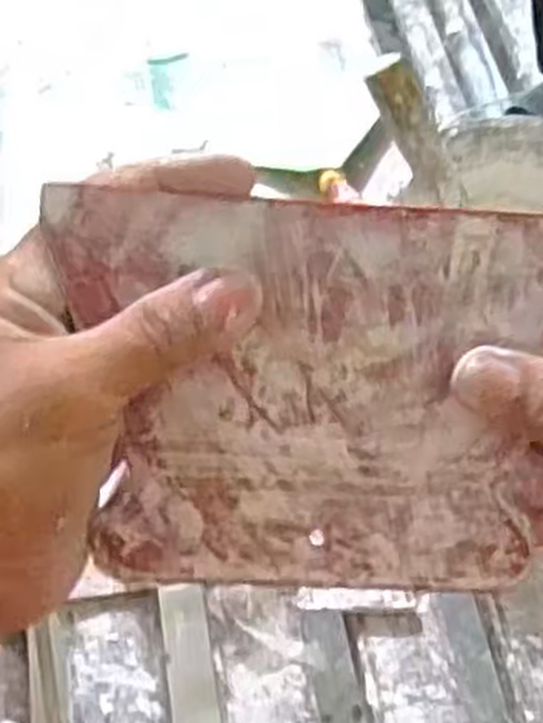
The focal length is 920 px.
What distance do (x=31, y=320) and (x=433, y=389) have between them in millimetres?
122

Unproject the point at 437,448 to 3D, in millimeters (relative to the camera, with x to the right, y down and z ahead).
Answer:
(52, 27, 287)

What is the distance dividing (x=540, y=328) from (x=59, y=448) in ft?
0.488

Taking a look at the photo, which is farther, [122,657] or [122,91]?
[122,91]

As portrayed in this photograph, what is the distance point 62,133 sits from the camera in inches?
36.66

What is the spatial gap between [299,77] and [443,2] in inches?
9.41

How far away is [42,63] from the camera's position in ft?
3.242

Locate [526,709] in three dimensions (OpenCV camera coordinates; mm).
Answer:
(183, 249, 650)

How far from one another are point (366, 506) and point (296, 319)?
63 millimetres

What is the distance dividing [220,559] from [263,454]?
35 mm

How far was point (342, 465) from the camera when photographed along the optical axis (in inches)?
11.27

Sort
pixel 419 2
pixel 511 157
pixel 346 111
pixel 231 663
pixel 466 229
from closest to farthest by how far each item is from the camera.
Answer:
pixel 466 229 < pixel 231 663 < pixel 511 157 < pixel 346 111 < pixel 419 2

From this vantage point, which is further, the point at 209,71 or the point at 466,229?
the point at 209,71

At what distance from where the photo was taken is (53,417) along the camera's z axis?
0.782 feet

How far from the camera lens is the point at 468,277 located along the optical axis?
282 millimetres

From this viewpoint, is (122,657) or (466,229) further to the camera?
(122,657)

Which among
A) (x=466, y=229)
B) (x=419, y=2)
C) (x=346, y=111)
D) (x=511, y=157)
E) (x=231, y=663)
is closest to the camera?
(x=466, y=229)

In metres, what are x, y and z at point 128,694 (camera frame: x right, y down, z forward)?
(-0.101, 0.235, 0.656)

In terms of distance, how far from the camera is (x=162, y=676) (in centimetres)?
66.4

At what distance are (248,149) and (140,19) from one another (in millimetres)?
242

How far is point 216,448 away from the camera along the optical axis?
286 mm

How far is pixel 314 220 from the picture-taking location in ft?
0.911

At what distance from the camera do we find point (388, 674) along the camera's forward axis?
661 mm
